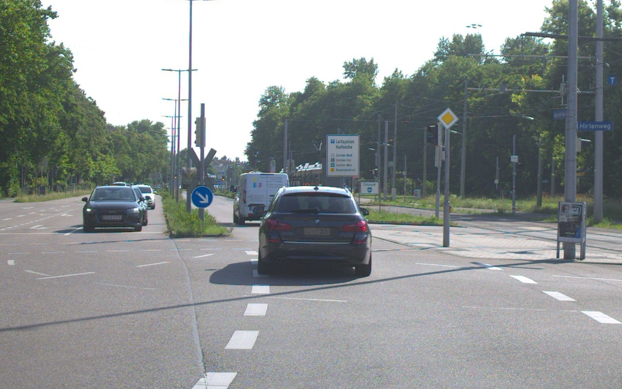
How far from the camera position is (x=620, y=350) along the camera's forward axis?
1247cm

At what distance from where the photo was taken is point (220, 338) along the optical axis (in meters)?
12.8

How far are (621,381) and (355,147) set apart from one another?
63.5 meters

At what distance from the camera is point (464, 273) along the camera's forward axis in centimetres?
2263

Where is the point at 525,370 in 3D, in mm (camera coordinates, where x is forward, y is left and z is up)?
(10871, -1836, -1498)

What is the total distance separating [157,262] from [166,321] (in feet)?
32.7

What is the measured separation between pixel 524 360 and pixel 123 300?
267 inches

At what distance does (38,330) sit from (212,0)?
37448 millimetres

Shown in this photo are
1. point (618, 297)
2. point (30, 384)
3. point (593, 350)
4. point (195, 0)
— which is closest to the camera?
point (30, 384)

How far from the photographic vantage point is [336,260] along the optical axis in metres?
19.5

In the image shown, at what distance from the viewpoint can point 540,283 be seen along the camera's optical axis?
68.4 ft

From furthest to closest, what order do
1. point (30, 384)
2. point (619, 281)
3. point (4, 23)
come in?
point (4, 23) > point (619, 281) > point (30, 384)

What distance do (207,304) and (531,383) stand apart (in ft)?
23.0

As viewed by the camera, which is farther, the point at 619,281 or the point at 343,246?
the point at 619,281

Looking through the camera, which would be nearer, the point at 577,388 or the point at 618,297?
the point at 577,388

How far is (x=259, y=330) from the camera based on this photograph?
13.6 m

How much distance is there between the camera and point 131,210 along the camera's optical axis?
3906cm

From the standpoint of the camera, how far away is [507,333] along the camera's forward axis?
1378 centimetres

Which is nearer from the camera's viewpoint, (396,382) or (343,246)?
(396,382)

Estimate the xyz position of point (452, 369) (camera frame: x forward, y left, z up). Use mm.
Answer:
(10825, -1205, -1475)

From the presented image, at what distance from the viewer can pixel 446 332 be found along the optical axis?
13670 millimetres

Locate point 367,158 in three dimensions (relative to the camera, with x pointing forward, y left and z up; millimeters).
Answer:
(73775, -3287, 2064)

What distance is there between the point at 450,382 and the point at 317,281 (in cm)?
1019
